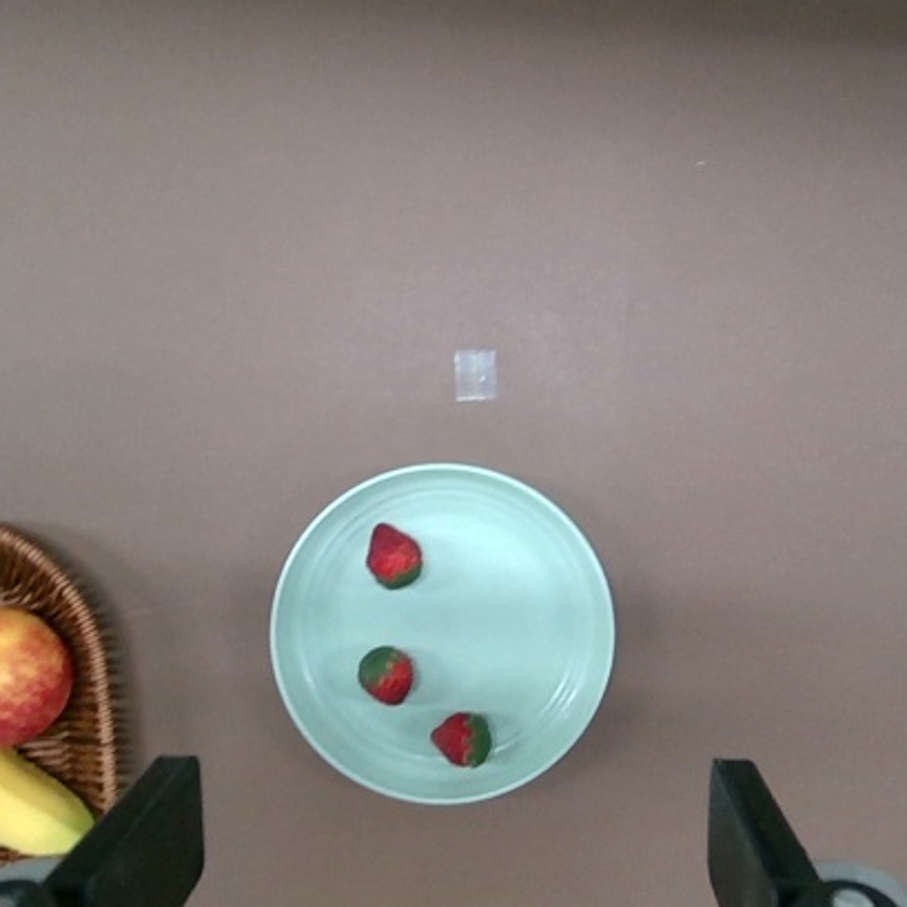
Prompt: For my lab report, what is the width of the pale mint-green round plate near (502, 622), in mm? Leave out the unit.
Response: 197

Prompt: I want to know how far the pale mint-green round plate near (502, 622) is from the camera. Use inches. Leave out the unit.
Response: 20.3

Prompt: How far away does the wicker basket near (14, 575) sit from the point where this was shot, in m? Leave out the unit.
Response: 0.500

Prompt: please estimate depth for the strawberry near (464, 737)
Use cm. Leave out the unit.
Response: 49.4

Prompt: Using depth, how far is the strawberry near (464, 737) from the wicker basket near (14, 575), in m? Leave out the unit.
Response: 0.280

